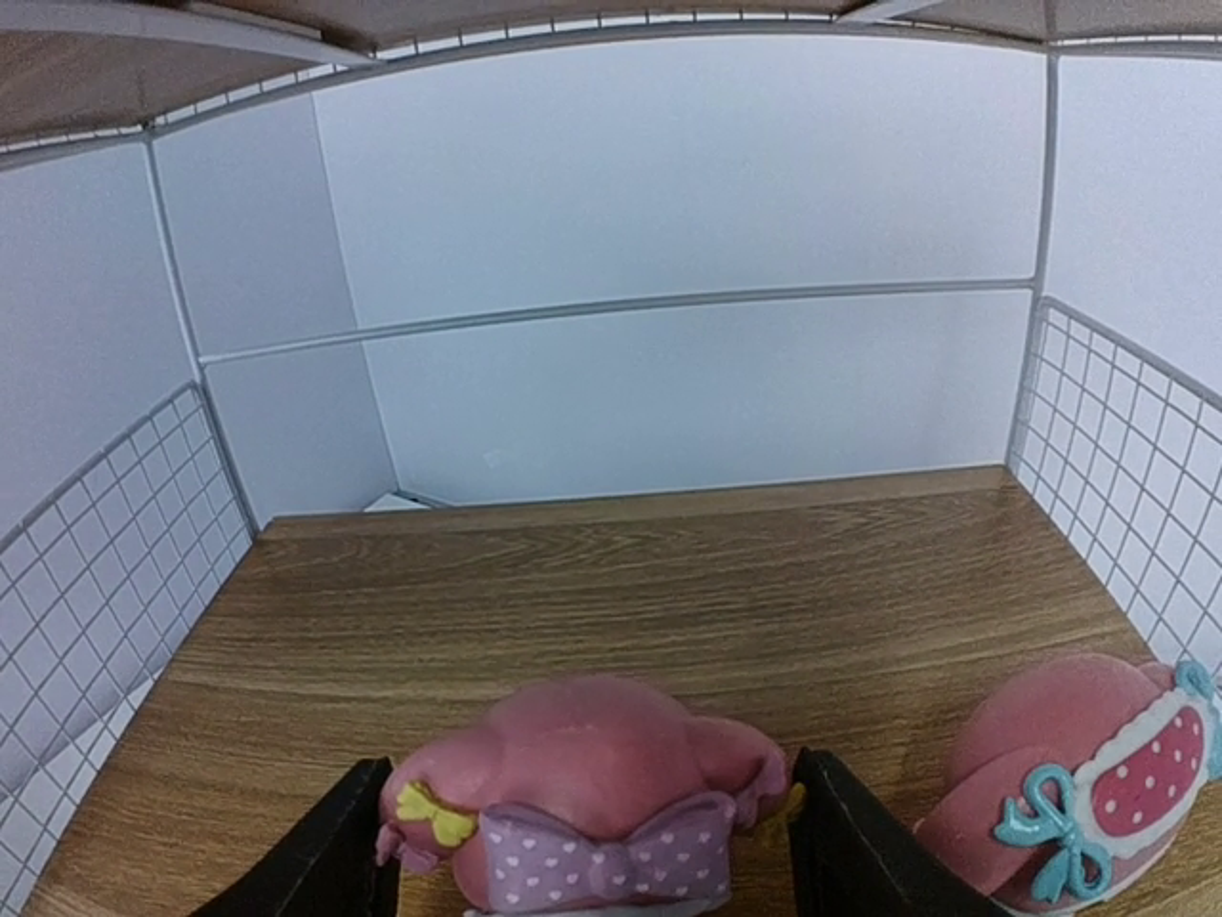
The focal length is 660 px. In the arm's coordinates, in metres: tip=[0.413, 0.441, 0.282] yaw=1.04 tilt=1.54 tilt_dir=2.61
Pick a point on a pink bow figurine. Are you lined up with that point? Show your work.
Pink bow figurine: pixel (594, 774)
Spot straight below the gripper: (592, 794)
Offset right in the picture ≈ 0.003 m
Offset up in the picture ≈ -0.012 m (as if seen from straight overhead; perspective puts the point's pixel above the landing spot)
Picture right, in the arm's axes = (cos(yaw), sin(yaw)) = (cos(1.04), sin(1.04)) = (0.506, 0.862)
Picture up, in the arm's axes = (-sin(yaw), cos(yaw)) = (-0.862, 0.506)
Move = offset right × picture right + offset up × picture up = 0.003 × (0.506, 0.862) + (-0.012) × (-0.862, 0.506) = (0.012, -0.003) m
Target = tip + move = (0.413, 0.441) + (0.012, -0.003) = (0.425, 0.438) m
Length of the move = √(0.012² + (-0.003)²) = 0.012 m
Lined up (within 0.02 m)? 0.012 < 0.02, so yes
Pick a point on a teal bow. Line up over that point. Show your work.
Teal bow: pixel (1043, 824)
Spot straight below the gripper: (592, 794)
Offset right in the picture ≈ 0.057 m
Offset up in the picture ≈ -0.028 m
Picture right, in the arm's axes = (cos(yaw), sin(yaw)) = (cos(1.04), sin(1.04)) = (0.506, 0.862)
Picture up, in the arm's axes = (-sin(yaw), cos(yaw)) = (-0.862, 0.506)
Move = offset right × picture right + offset up × picture up = 0.057 × (0.506, 0.862) + (-0.028) × (-0.862, 0.506) = (0.053, 0.035) m
Target = tip + move = (0.413, 0.441) + (0.053, 0.035) = (0.466, 0.476) m
Length of the move = √(0.053² + 0.035²) = 0.064 m
Already lined up (within 0.02 m)? 0.064 ≥ 0.02, so no
